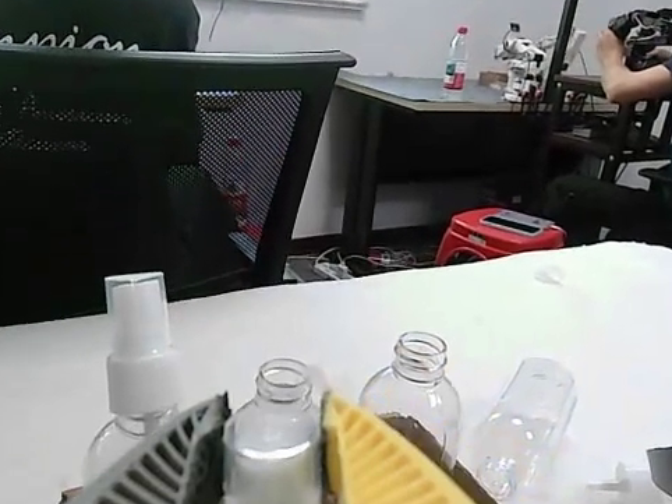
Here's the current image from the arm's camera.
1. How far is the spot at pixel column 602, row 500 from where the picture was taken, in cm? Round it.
The spot at pixel column 602, row 500 sits about 37 centimeters away.
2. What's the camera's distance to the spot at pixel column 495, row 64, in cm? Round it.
It's 267 centimeters away.
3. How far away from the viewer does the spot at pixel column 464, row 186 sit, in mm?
It's about 2533 millimeters away.
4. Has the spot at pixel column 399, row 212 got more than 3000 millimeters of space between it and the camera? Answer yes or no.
no
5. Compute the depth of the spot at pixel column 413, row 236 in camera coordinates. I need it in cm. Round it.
Around 250 centimeters.
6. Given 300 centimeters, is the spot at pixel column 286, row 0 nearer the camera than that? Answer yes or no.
yes
